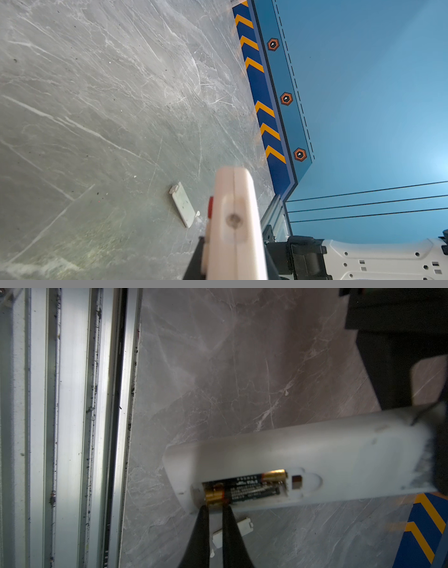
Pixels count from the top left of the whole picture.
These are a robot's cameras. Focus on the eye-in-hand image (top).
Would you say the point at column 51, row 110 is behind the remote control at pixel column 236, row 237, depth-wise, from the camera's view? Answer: Yep.
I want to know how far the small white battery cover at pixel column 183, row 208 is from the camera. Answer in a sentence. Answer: The range from the camera to the small white battery cover at pixel column 183, row 208 is 0.299 m.
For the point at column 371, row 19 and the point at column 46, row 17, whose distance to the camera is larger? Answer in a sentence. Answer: Checking the point at column 371, row 19 against the point at column 46, row 17, the farther from the camera turns out to be the point at column 371, row 19.
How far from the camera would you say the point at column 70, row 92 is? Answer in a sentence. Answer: The scene depth at the point at column 70, row 92 is 0.198 m.
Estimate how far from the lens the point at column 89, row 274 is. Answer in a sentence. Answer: The distance from the camera to the point at column 89, row 274 comes out to 0.187 m.
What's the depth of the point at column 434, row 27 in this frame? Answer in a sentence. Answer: From the viewpoint of this photo, the point at column 434, row 27 is 0.583 m away.
